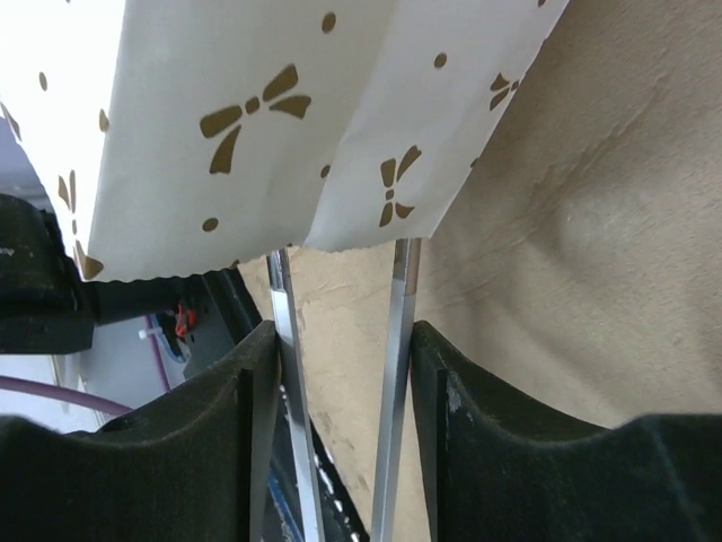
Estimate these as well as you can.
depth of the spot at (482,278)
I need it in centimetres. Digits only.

16.3

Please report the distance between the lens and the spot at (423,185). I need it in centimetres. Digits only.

10.4

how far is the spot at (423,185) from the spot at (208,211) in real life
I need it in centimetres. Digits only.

4.8

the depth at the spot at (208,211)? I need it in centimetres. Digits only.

7.5

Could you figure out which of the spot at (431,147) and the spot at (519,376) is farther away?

spot at (519,376)

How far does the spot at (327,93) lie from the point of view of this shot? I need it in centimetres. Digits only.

7.4

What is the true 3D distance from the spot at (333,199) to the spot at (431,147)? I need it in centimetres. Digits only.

2.2

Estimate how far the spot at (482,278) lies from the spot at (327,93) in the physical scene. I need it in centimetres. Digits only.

10.4

